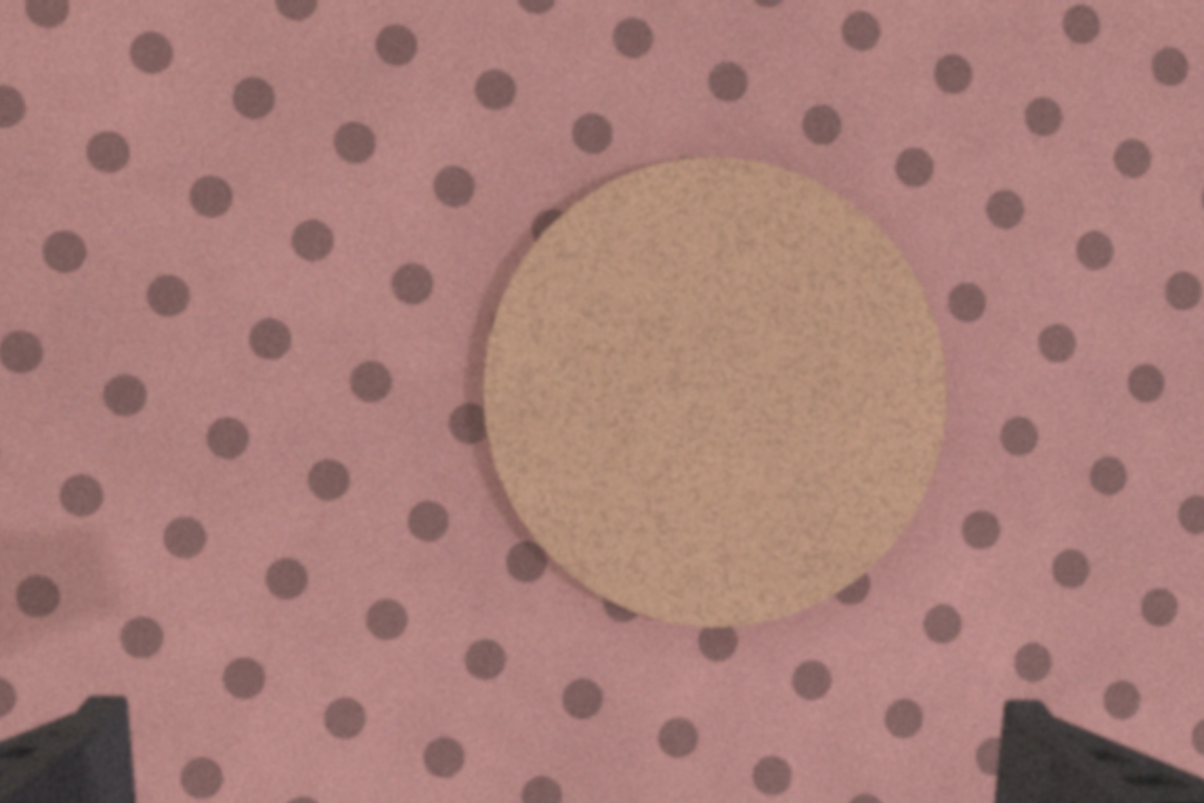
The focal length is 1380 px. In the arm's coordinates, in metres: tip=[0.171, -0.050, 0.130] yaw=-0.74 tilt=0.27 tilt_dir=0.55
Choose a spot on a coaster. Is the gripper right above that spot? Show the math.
Coaster: pixel (714, 393)
Spot straight below the gripper: (522, 641)
Error right in the picture ≈ 0.039 m
Error up in the picture ≈ 0.052 m
Picture right, in the arm's axes = (cos(yaw), sin(yaw)) = (cos(-0.74), sin(-0.74)) = (0.738, -0.674)
Picture up, in the arm's axes = (-sin(yaw), cos(yaw)) = (0.674, 0.738)
Move = error right × picture right + error up × picture up = 0.039 × (0.738, -0.674) + 0.052 × (0.674, 0.738) = (0.064, 0.012) m
Target = tip + move = (0.171, -0.050) + (0.064, 0.012) = (0.235, -0.038) m
Distance to move = √(0.064² + 0.012²) = 0.065 m
Lined up (within 0.02 m)? 0.065 ≥ 0.02, so no
